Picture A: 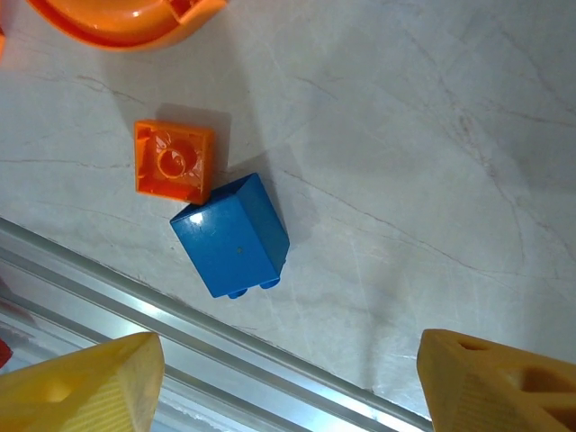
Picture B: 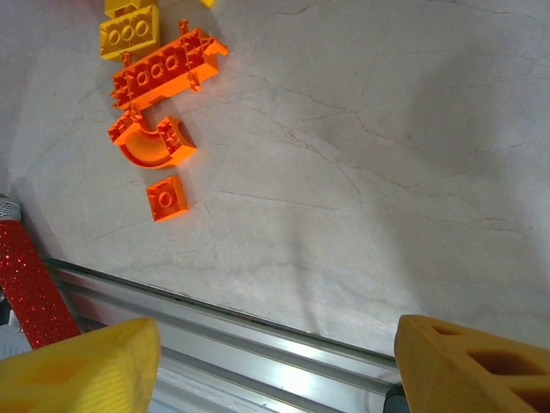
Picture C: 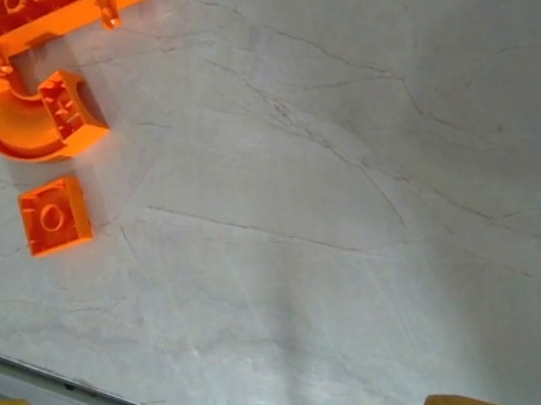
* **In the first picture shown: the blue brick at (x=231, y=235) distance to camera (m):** 0.138
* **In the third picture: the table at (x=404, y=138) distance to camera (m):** 0.216
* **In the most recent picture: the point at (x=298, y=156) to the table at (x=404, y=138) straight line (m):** 0.042
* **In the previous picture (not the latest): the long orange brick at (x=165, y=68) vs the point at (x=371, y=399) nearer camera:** point at (x=371, y=399)
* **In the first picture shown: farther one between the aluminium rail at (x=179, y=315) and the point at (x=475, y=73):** aluminium rail at (x=179, y=315)
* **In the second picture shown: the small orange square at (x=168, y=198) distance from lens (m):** 0.288
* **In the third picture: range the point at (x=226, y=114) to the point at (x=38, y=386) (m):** 0.172
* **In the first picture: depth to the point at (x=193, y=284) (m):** 0.189
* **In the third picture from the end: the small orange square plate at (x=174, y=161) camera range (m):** 0.151
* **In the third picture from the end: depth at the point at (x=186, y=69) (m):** 0.147
